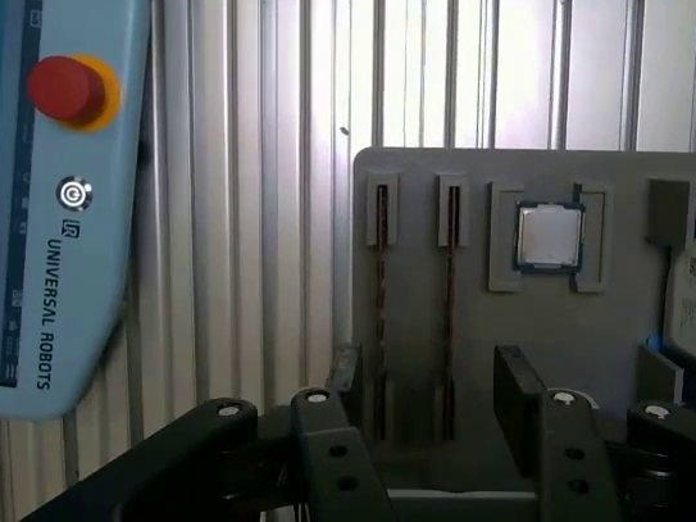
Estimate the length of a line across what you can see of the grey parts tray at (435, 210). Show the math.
Physical size ≈ 17.0 cm
Opposite edges: (353, 317), (659, 322)
Size in pixels = √((659 − 353)² + (322 − 317)²) = 306 px
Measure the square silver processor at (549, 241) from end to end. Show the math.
Physical size ≈ 3.4 cm
Opposite edges: (549, 204), (549, 268)
Size in pixels = 268 − 204 = 64 px
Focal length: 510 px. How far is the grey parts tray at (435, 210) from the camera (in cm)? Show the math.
Depth = focal length × physical size / size in pixels = 510 × 17.0 / 306 = 28.3 cm
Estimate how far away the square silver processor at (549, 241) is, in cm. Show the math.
Depth = focal length × physical size / size in pixels = 510 × 3.4 / 64 = 27.1 cm
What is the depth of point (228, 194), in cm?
28.2
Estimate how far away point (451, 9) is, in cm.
27.2
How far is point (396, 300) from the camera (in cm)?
27.8
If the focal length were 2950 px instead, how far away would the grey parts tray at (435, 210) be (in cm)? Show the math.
Depth = focal length × physical size / size in pixels = 2950 × 17.0 / 306 = 163.9 cm
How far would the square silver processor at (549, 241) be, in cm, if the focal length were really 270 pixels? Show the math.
Depth = focal length × physical size / size in pixels = 270 × 3.4 / 64 = 14.3 cm
